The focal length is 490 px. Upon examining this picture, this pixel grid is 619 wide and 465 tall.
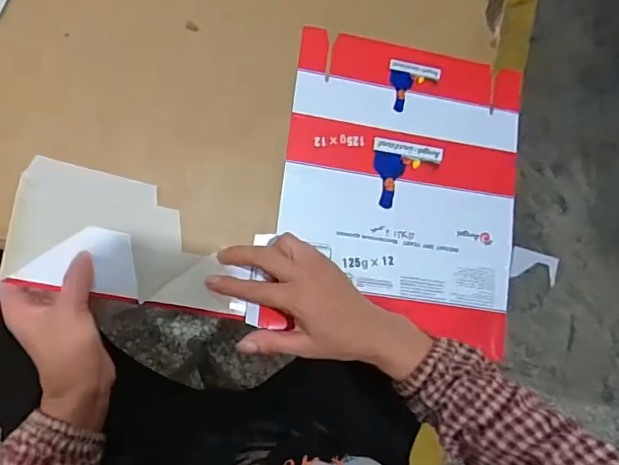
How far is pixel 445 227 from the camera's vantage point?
0.508 metres

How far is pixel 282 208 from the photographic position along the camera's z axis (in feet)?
1.534

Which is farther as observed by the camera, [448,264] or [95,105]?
[448,264]

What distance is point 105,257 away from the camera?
396mm

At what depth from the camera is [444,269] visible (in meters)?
0.500

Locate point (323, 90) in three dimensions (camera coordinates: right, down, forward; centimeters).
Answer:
(1.1, -13.8, 49.0)

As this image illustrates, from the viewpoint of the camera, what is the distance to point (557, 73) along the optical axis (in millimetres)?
1522

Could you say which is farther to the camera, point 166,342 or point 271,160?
point 166,342

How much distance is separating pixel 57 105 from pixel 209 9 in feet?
0.563

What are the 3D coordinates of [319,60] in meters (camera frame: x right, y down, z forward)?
(0.007, -0.166, 0.489)

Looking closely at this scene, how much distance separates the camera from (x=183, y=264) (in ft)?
1.425

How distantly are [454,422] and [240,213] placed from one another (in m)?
0.250

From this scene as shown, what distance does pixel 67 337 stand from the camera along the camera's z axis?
332 mm

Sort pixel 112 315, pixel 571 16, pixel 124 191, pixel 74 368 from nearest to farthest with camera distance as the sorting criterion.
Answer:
pixel 74 368 < pixel 124 191 < pixel 112 315 < pixel 571 16

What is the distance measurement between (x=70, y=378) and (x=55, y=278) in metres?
0.082

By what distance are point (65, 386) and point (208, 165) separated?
0.233 metres

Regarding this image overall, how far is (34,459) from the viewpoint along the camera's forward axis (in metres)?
0.314

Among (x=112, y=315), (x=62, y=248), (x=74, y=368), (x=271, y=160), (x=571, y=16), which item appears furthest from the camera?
(x=571, y=16)

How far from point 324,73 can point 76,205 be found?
26.4 cm

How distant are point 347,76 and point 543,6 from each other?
137.4cm

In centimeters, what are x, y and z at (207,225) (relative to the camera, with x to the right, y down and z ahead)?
(-9.5, -0.7, 44.7)

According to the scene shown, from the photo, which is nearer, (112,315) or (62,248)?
(62,248)

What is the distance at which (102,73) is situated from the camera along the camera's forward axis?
43.9 cm
